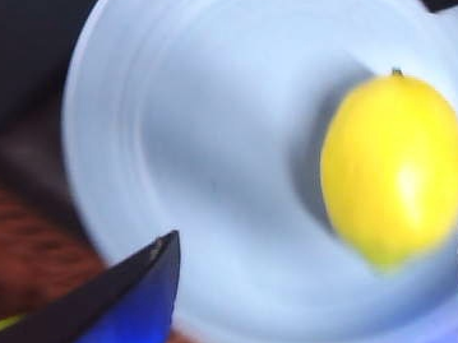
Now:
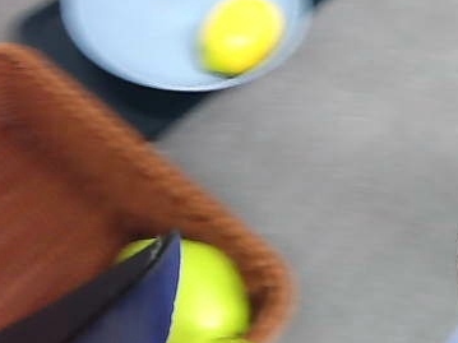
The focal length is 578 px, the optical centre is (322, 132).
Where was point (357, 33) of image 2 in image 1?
out of view
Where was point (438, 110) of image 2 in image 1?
hidden
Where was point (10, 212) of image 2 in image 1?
out of view
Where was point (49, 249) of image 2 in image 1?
out of view
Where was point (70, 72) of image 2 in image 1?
out of view
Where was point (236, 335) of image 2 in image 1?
out of view
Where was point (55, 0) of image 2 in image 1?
out of view
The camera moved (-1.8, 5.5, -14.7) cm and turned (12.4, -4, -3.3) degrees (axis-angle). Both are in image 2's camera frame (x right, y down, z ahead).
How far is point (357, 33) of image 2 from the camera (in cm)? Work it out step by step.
In image 1: out of view, so can't triangulate
Depth ≈ 55.6 cm
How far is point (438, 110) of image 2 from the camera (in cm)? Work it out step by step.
In image 1: hidden, so can't triangulate
Depth ≈ 52.3 cm
